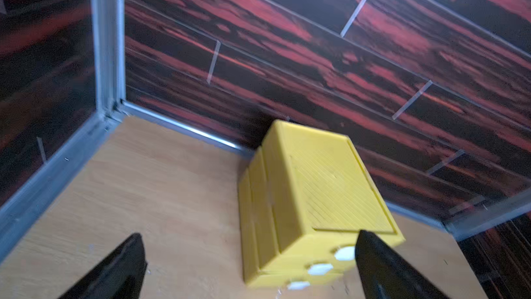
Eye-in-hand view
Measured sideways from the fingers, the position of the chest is 0.10 m to the right.
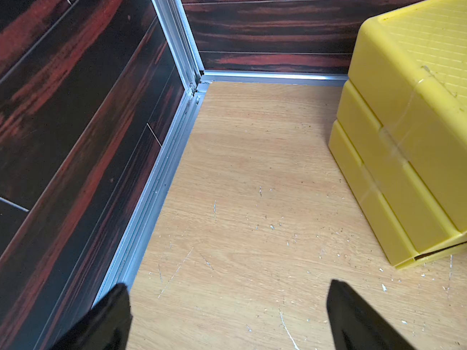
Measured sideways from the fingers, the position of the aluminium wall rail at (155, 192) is 0.14 m to the left.
